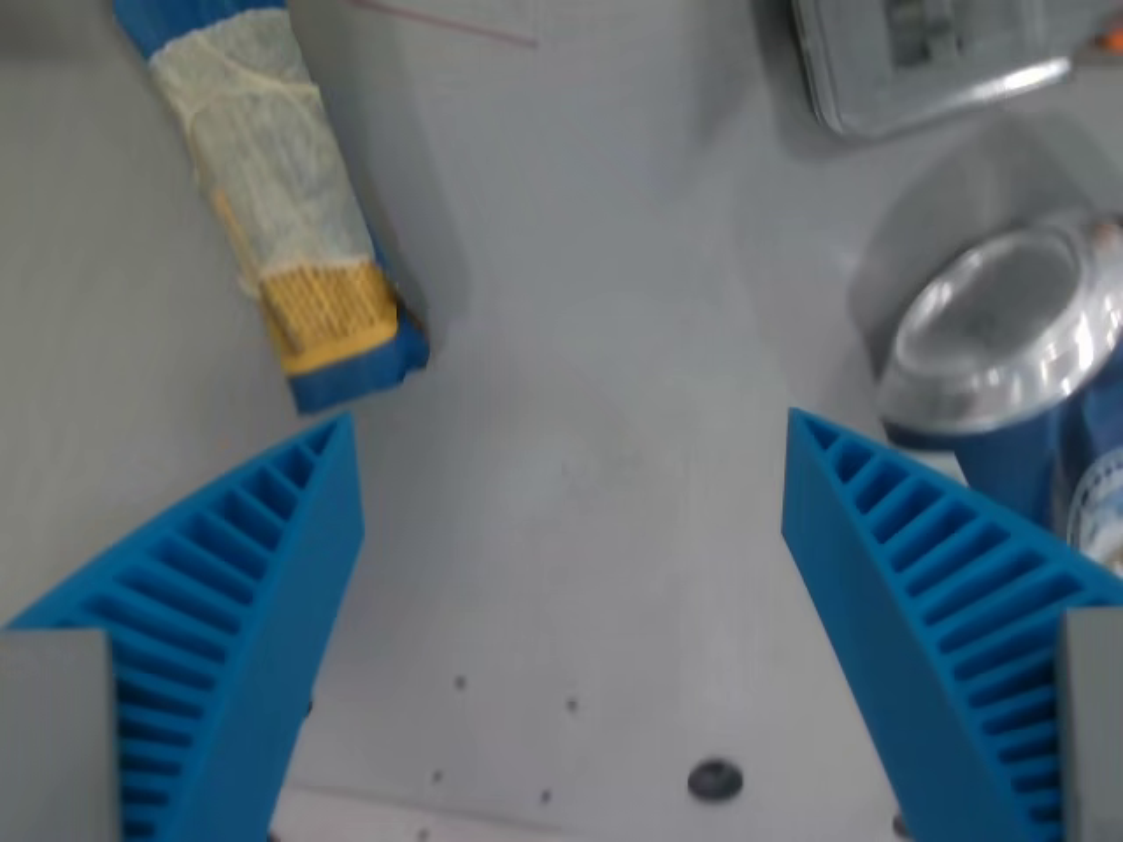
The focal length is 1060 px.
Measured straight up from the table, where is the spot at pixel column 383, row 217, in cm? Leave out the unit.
0.0
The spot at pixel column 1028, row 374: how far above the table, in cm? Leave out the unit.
5.7
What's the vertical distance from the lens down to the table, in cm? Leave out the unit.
27.7
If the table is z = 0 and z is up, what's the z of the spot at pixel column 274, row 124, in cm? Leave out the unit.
2.3
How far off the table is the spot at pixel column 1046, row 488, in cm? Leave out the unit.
5.2
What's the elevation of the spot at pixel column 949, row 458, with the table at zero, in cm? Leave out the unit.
5.1
